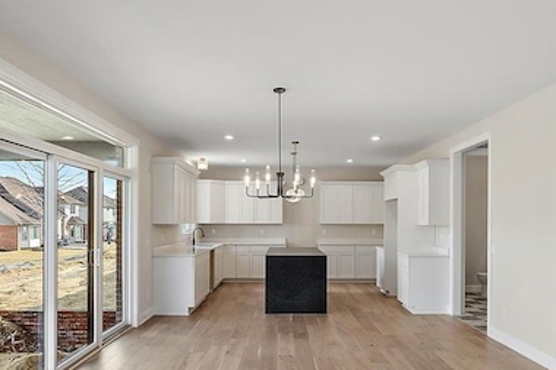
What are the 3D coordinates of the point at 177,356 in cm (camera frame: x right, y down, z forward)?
(-103, 176, 455)

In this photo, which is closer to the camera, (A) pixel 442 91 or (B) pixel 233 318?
(A) pixel 442 91

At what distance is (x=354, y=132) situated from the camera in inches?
257

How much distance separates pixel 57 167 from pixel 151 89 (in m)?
1.15

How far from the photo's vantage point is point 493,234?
5.39 metres

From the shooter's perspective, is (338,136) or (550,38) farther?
(338,136)

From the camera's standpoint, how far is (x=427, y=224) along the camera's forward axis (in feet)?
22.8

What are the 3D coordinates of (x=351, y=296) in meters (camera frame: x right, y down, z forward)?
(1.39, 2.10, 8.32)

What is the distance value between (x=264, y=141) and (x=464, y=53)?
409 cm

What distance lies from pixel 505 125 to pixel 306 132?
2555mm

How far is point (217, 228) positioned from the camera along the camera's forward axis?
1064 cm

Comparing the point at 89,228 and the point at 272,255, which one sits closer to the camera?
the point at 89,228

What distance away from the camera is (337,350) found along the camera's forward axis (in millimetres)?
4763

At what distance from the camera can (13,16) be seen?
2989 millimetres

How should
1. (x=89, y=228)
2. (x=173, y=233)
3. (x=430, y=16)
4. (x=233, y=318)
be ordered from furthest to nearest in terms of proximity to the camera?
(x=173, y=233)
(x=233, y=318)
(x=89, y=228)
(x=430, y=16)

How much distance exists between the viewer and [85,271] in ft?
15.1

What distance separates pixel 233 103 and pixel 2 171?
2.37m

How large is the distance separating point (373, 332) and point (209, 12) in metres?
4.25

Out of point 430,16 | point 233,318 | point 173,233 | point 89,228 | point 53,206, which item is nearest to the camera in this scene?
point 430,16

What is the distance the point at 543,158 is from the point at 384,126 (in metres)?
2.14

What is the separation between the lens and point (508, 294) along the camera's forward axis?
496cm

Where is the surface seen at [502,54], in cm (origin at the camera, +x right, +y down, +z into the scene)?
(173, -99, 355)

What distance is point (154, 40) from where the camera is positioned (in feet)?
10.9
